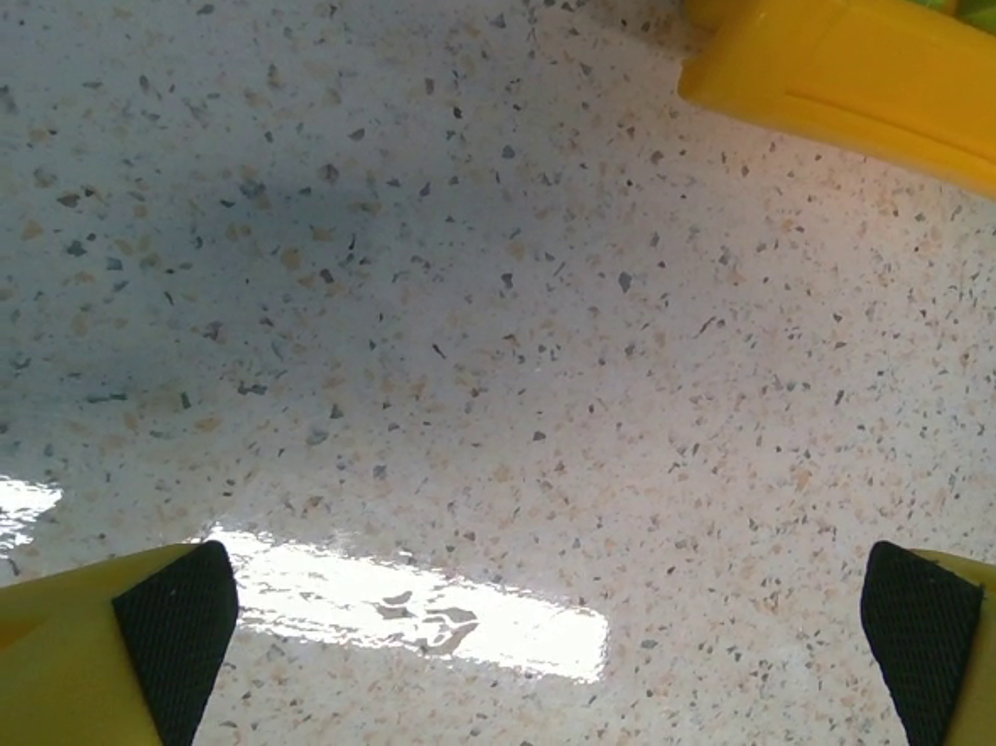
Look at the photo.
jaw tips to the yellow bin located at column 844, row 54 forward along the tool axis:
6.2 centimeters
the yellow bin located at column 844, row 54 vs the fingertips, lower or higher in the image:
higher
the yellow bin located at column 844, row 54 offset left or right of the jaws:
right 5.3 centimeters
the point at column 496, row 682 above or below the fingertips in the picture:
below
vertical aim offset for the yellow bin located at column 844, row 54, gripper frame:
up 6.5 centimeters
